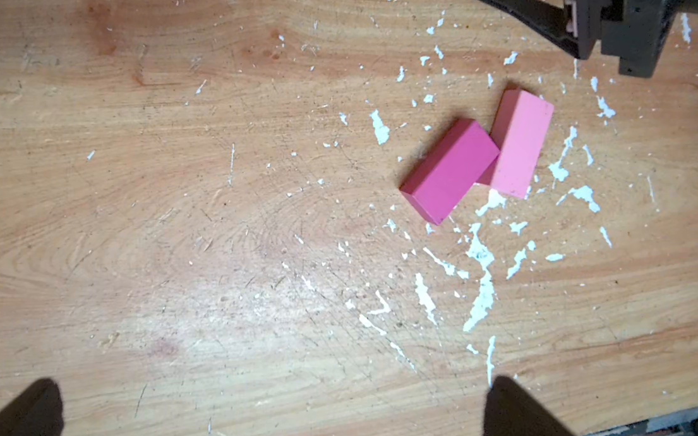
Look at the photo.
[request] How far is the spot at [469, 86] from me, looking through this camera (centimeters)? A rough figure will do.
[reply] 28 centimeters
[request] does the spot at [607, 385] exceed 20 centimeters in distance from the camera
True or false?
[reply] True
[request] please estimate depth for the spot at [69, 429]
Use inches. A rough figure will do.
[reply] 9 inches
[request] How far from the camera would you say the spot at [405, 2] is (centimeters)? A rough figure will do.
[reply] 25 centimeters
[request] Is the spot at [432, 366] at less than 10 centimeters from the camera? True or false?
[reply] False
